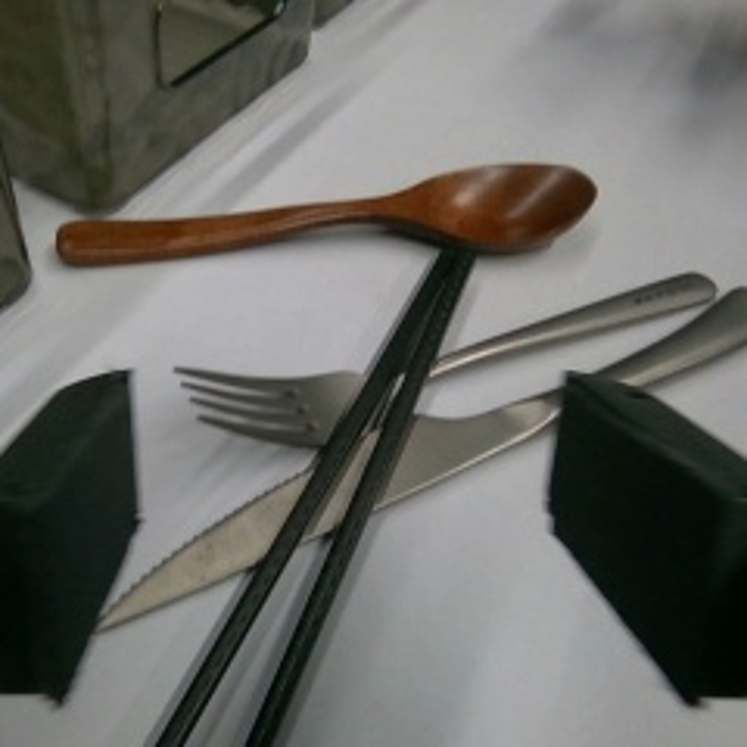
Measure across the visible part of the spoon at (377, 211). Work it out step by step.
True span ≈ 17.4 cm
Endpoints: (69, 222), (585, 205)
Span in pixels = sqrt((585 - 69)^2 + (222 - 205)^2) = 516 px
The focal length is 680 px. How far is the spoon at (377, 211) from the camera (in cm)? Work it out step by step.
Depth = focal length * true span / span in pixels = 680 * 17.4 / 516 = 22.9 cm
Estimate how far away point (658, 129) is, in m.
0.30
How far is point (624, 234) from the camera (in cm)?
25.2
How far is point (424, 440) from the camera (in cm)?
18.3
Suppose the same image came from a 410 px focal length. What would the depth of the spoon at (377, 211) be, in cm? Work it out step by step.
Depth = focal length * true span / span in pixels = 410 * 17.4 / 516 = 13.8 cm
